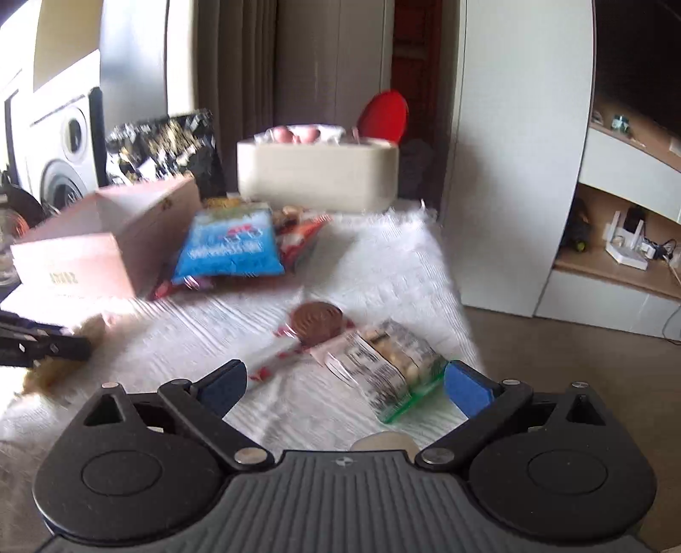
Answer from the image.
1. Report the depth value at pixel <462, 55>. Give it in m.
I'd estimate 0.700 m.
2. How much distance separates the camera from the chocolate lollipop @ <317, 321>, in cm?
The camera is 22.4 cm from the chocolate lollipop @ <317, 321>.
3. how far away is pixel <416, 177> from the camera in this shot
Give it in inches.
I'd estimate 41.1 in.
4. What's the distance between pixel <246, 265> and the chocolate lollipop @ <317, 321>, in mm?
It comes to 78 mm.
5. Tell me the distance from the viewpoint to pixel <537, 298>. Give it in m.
Its depth is about 1.049 m.
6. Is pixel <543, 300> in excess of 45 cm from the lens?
yep
